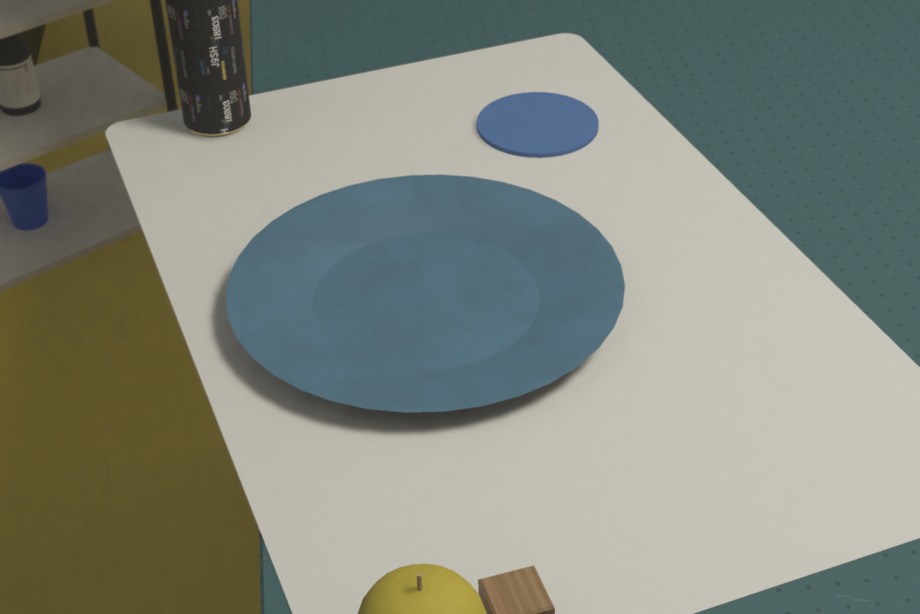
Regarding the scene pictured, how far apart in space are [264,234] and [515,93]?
28.6 cm

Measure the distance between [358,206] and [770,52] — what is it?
1.366 ft

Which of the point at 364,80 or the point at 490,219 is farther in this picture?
the point at 364,80

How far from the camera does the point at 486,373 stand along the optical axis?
0.87 metres

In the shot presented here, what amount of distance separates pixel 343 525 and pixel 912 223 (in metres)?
0.48

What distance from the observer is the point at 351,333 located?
91.7 cm

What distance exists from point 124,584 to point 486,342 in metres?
1.11

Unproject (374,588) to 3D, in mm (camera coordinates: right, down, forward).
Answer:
(-41, 134, 685)

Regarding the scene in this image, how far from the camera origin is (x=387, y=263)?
38.48 inches

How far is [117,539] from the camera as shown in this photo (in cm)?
192.9

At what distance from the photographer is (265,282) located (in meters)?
0.95

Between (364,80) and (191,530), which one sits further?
(191,530)

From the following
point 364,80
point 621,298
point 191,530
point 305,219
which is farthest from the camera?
point 191,530

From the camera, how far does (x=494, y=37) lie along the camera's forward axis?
125.0 centimetres

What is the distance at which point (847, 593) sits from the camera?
29.32 inches

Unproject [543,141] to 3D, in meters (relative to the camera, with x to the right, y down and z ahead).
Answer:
(0.064, -0.126, 1.101)

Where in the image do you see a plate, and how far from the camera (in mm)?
(425, 293), 949 mm

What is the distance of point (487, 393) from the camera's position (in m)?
0.85
